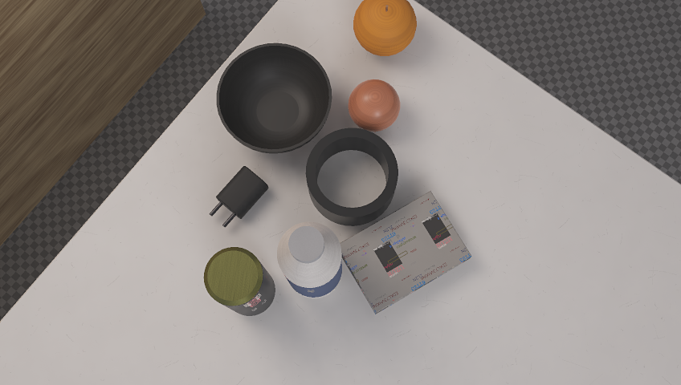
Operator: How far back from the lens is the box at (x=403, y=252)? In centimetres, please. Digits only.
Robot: 78.7
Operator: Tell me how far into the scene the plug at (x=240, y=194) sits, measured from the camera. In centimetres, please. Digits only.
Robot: 80.2
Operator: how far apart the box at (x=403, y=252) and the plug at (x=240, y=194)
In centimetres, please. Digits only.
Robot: 18.3
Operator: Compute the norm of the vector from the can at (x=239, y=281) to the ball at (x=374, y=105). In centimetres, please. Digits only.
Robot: 24.4
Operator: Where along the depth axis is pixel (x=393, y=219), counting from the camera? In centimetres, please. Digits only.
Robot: 79.5
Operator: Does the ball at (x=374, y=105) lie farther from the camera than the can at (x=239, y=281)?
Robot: yes
